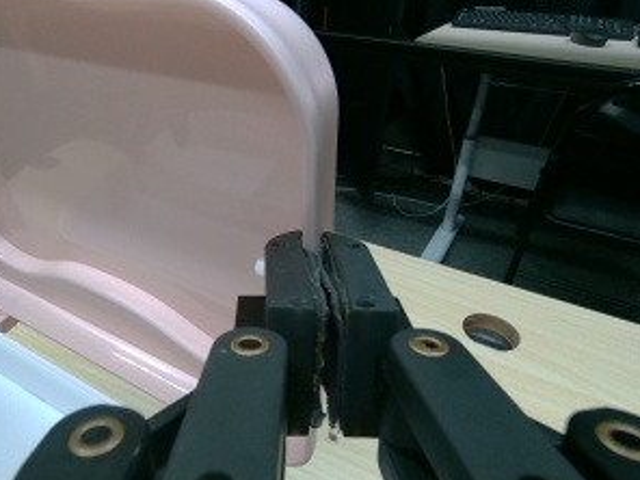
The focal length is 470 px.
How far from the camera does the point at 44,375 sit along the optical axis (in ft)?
0.670

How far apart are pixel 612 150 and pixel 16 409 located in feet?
3.873

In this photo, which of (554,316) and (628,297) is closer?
(554,316)

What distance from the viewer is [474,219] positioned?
1.995 m

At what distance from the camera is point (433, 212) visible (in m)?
2.017

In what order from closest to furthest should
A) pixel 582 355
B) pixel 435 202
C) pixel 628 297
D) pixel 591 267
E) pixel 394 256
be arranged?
1. pixel 582 355
2. pixel 394 256
3. pixel 628 297
4. pixel 591 267
5. pixel 435 202

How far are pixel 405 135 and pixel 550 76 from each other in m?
1.202

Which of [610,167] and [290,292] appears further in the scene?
[610,167]

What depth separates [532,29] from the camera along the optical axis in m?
1.270

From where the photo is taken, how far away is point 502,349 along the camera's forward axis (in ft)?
1.475

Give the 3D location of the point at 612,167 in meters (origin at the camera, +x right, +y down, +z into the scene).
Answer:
(0.659, -0.164, 1.133)

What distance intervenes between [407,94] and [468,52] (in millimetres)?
1066

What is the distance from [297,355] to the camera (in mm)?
78

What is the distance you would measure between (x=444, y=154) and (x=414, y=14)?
58.6cm

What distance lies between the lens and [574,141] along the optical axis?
1077 mm

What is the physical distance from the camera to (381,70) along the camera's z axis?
1.674m

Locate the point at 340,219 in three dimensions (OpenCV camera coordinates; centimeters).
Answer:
(7.8, -8.4, 194.0)

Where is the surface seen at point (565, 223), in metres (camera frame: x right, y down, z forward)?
(0.569, -0.038, 1.159)

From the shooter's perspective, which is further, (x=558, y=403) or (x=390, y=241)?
(x=390, y=241)

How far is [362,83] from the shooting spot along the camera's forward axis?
174.9 centimetres

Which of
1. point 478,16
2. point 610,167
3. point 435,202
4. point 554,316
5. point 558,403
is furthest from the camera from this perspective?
point 435,202

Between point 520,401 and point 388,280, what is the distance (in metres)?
0.170

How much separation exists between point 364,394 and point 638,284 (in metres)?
1.949
